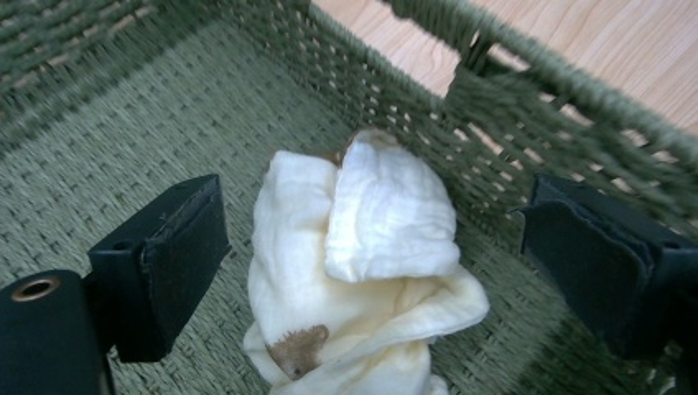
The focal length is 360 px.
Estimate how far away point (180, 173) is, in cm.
21.5
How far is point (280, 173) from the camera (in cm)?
17.2
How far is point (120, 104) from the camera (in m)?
0.23
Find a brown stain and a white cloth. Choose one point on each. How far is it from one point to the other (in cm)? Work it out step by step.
Brown stain: at (293, 349), depth ≈ 13.9 cm
White cloth: at (339, 333), depth ≈ 14.3 cm
Offset in the image plane ≈ 1.9 cm
Depth offset = 14.3 - 13.9 = 0.4 cm
Straight-line distance = √(offset in the image plane² + depth offset²) = √(1.9² + 0.4²) = 1.9 cm
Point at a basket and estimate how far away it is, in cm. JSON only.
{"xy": [160, 91], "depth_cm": 23.8}
